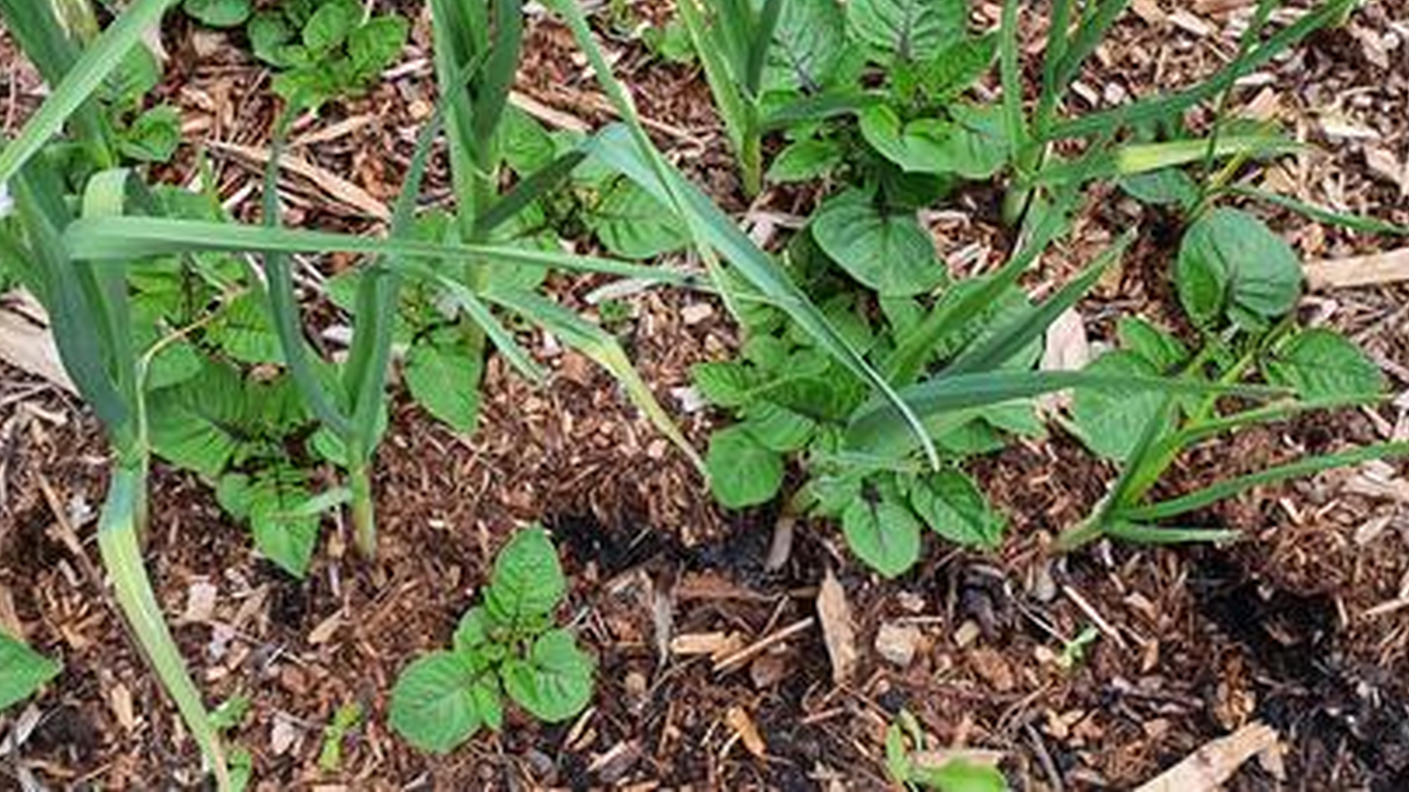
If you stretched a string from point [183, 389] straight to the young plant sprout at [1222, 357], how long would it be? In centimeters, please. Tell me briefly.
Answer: Estimated: 39.3 centimeters.
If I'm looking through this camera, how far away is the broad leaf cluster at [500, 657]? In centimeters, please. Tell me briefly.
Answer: Around 94.5 centimeters.
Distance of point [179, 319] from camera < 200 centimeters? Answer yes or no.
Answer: yes
